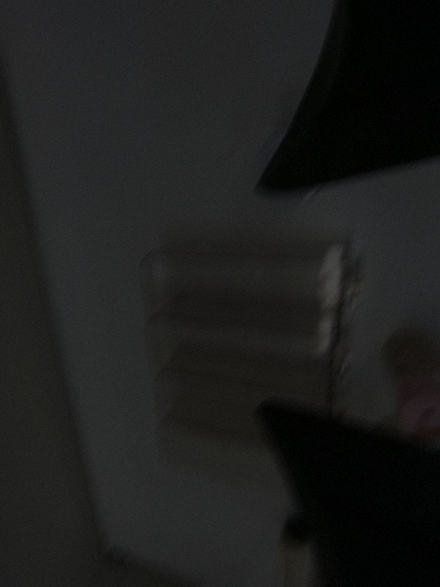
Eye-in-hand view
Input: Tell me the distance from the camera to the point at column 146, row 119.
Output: 419 millimetres
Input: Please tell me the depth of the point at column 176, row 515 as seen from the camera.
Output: 665 millimetres
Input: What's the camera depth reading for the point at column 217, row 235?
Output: 441 millimetres
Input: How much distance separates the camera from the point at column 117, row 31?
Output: 394 millimetres
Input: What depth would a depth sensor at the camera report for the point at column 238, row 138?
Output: 392 millimetres
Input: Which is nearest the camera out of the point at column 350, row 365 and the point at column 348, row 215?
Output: the point at column 348, row 215
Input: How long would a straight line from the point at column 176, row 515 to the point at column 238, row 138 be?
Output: 656 millimetres
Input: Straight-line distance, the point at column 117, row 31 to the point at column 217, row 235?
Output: 251 millimetres
